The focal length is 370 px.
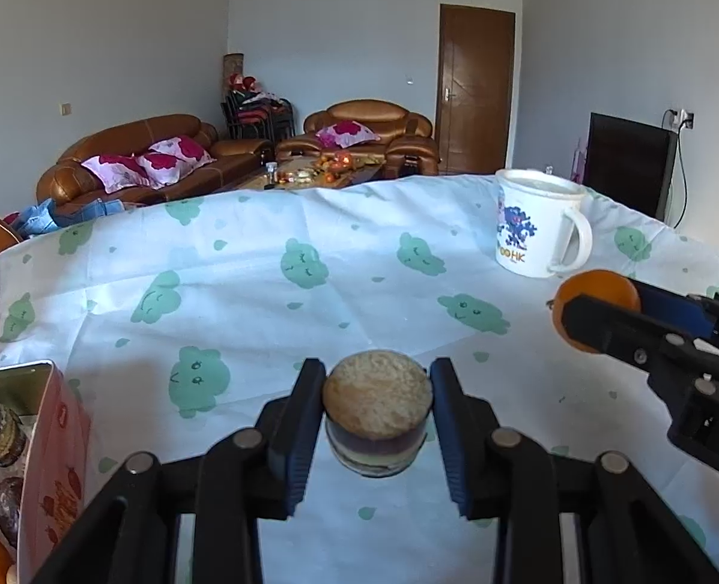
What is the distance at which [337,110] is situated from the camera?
359.8cm

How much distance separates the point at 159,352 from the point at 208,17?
4.626 metres

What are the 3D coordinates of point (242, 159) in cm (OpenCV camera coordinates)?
(-102.1, -113.2, 292.6)

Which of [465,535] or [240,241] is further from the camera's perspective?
[240,241]

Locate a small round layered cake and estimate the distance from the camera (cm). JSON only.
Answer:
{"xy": [377, 410], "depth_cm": 10.4}

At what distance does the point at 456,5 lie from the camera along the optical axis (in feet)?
10.286

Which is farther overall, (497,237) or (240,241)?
(497,237)

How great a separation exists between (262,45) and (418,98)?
6.688 ft

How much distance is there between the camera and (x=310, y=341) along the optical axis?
26.5 cm

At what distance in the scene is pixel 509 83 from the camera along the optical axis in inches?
138.12

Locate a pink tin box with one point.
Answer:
[54, 442]

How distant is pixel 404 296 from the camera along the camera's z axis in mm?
317

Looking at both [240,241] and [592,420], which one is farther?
[240,241]

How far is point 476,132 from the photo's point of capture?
3.869 metres

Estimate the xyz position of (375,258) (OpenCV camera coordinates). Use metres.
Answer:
(0.017, -0.034, 0.378)

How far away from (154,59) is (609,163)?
3747 millimetres

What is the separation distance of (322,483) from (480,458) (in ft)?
0.391

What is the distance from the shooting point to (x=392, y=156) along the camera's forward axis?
10.313 ft

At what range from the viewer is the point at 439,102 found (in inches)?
147.83
